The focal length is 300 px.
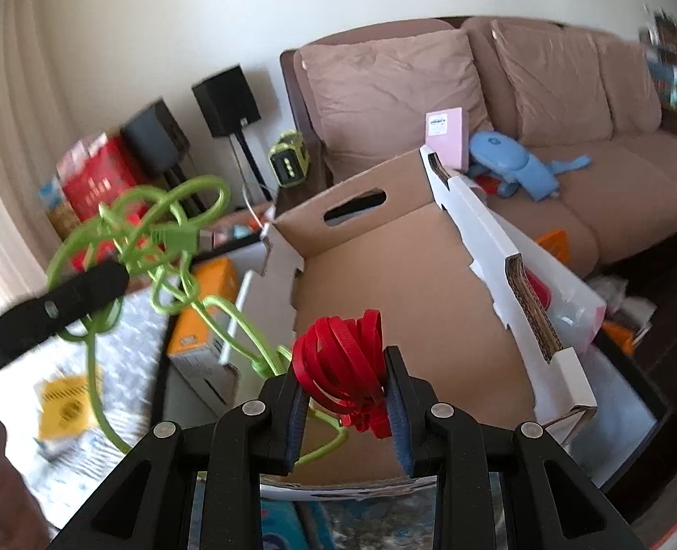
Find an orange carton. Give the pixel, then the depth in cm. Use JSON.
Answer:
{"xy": [194, 328], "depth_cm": 21.8}

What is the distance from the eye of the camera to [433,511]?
12.0 cm

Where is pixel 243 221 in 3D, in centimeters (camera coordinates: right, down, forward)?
(-28.8, -16.1, 87.0)

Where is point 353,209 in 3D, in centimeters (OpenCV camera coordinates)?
(1.6, -6.8, 30.6)

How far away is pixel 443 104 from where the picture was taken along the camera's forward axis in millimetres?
742

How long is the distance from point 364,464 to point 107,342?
1.449 feet

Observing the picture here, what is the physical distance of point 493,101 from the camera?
2.657 feet

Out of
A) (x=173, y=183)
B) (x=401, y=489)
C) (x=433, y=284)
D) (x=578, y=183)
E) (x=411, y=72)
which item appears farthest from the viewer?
(x=173, y=183)

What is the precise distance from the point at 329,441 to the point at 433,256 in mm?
163

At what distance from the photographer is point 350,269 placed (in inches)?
11.30

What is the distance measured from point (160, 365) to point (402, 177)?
270mm

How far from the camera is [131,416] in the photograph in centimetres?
24.2

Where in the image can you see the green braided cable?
(167, 254)

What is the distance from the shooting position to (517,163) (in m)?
0.600

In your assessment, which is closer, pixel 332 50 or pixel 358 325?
pixel 358 325

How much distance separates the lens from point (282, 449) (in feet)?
0.223

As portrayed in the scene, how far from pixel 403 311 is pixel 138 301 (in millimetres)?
440

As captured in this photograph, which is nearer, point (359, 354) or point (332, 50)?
point (359, 354)

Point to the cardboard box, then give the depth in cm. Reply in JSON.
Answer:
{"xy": [403, 291], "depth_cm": 23.1}

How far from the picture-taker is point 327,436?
17.4cm
